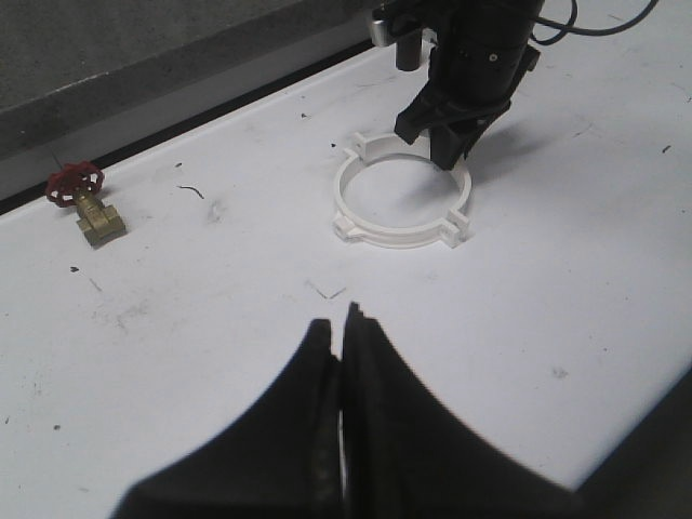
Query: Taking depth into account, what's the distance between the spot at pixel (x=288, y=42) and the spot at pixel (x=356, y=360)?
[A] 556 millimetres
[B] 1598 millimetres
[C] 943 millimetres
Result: A
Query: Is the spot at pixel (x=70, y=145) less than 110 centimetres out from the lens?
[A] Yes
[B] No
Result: A
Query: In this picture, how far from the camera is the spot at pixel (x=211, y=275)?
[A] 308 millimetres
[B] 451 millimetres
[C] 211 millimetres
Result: B
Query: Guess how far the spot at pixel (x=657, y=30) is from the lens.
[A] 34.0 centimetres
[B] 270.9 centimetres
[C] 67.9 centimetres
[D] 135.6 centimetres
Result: C
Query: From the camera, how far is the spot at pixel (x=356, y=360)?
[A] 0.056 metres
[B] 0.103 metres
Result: B
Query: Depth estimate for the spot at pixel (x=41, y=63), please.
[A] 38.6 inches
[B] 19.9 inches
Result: B
